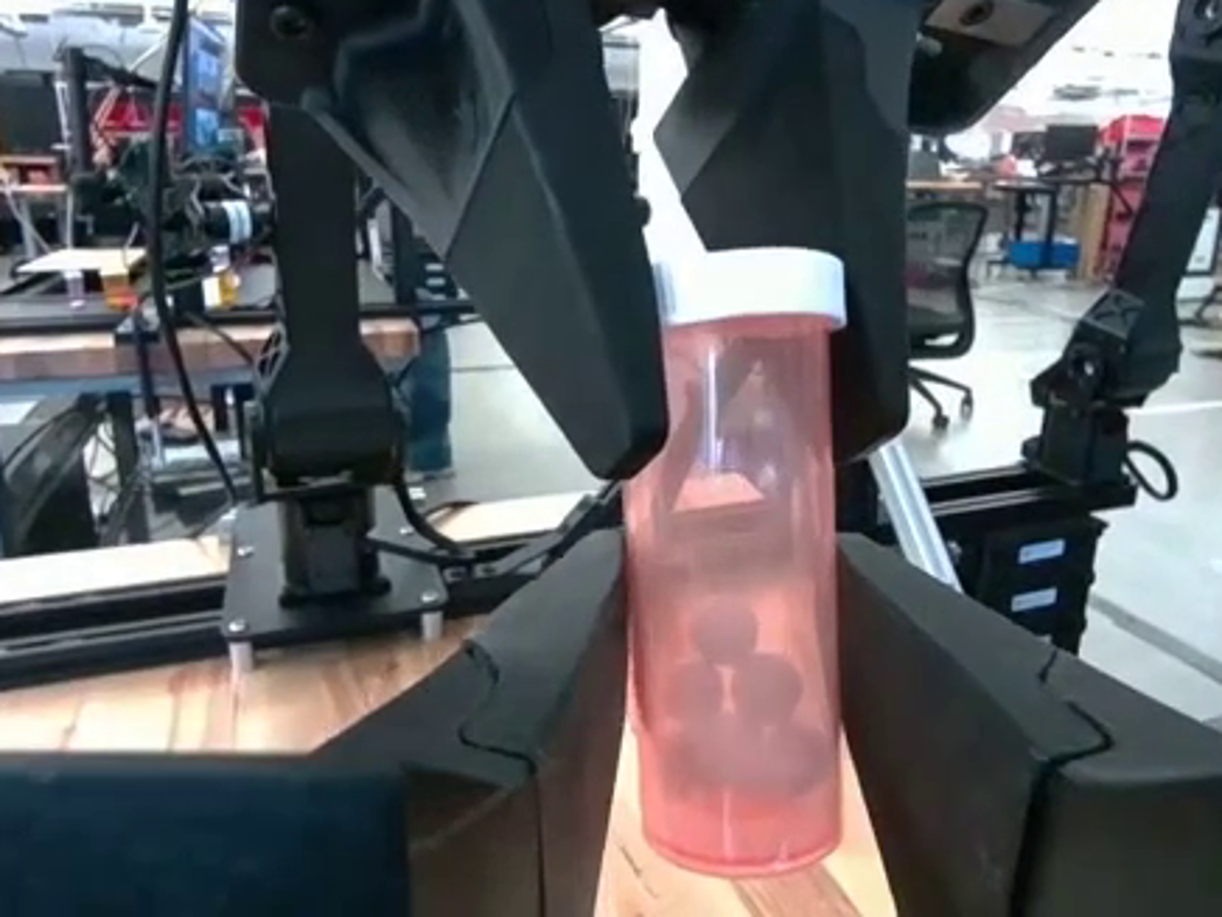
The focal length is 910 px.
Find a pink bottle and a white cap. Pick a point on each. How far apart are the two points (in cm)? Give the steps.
Pink bottle: pixel (730, 497), depth ≈ 9.2 cm
White cap: pixel (760, 281), depth ≈ 9.2 cm
Gap in the image plane ≈ 2.2 cm
Depth gap = 9.2 − 9.2 = 0.0 cm
Total distance = √(gap in the image plane² + depth gap²) = √(2.2² + 0.0²) = 2.2 cm
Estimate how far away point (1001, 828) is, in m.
0.07
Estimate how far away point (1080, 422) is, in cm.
77.0
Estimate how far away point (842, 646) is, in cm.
9.6
